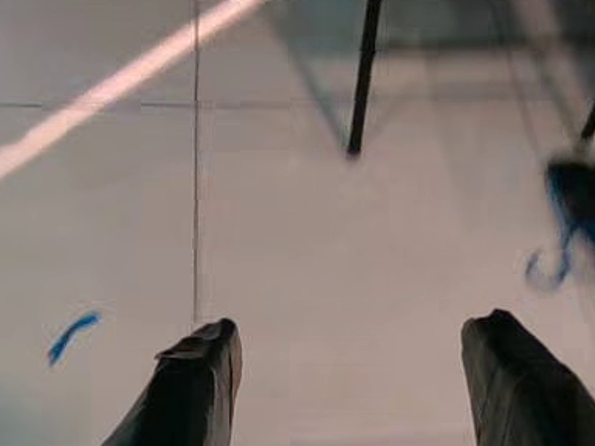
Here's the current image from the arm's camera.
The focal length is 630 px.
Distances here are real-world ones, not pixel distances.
**how far away is the point at (x=19, y=264) from the point at (x=155, y=65)**
38.3 cm

**How far does the point at (x=51, y=50) lie from the point of view of this shot?**
100.9 cm

**Judging from the image, how far is the point at (x=92, y=152) from the point at (x=51, y=50)?**
21.5 cm

**How far from the camera would you say the point at (x=296, y=206) is?**
89.3 cm

**If I drew a straight line from the point at (x=296, y=206) to the point at (x=526, y=216), how long would it be?**
33.1 cm

